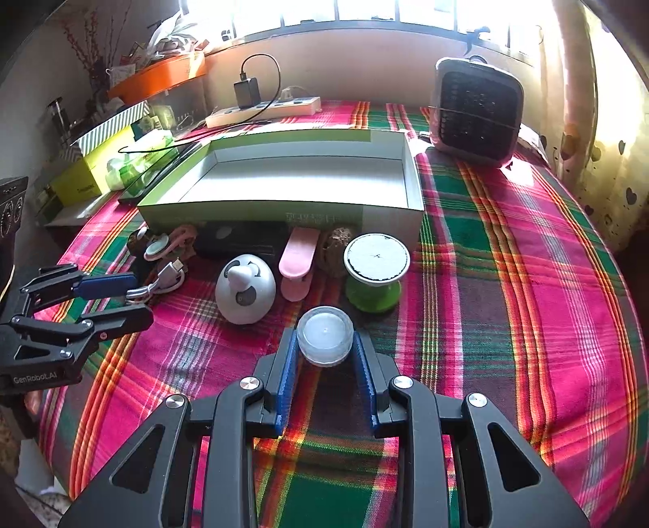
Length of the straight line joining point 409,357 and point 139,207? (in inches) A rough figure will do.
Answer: 10 in.
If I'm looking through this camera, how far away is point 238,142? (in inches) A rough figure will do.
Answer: 10 in.
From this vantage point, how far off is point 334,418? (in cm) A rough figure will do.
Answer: 10 cm.
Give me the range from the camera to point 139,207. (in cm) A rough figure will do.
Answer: 18 cm.
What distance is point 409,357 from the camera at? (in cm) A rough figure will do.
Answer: 12 cm.
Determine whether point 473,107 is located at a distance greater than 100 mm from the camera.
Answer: Yes.
